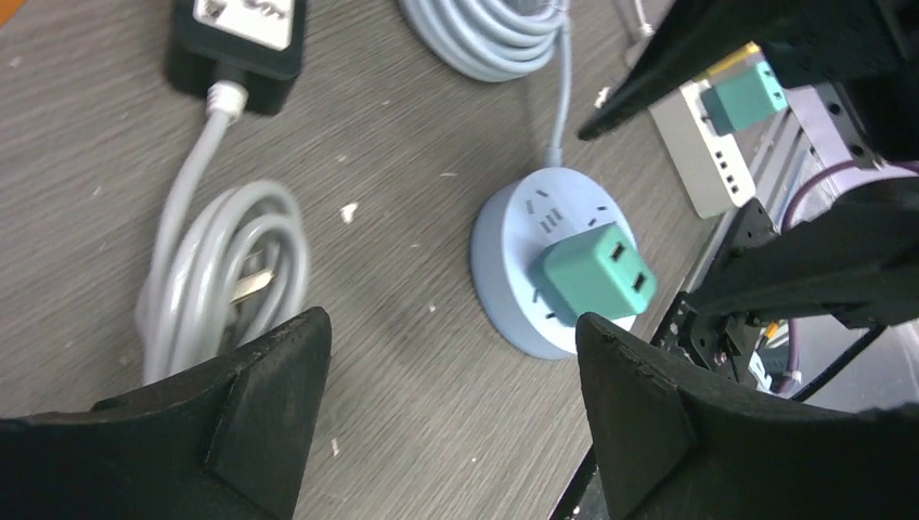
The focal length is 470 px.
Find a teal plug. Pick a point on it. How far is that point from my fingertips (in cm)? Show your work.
Where the fingertips would meet: pixel (451, 319), depth ≈ 14.9 cm
Teal plug: pixel (592, 276), depth ≈ 20.9 cm
Ahead = object depth - fingertip depth = 20.9 - 14.9 = 6.0 cm
Right of the fingertips ≈ 6.2 cm
Down from the fingertips ≈ -1.2 cm
Distance = sqrt(ahead^2 + right^2 + down^2) = sqrt(6.0^2 + 6.2^2 + (-1.2)^2) = 8.7 cm
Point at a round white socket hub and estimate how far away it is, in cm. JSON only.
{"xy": [553, 205], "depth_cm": 26.0}
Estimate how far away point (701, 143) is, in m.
0.37
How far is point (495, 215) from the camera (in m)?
0.25
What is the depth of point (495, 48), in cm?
26.6
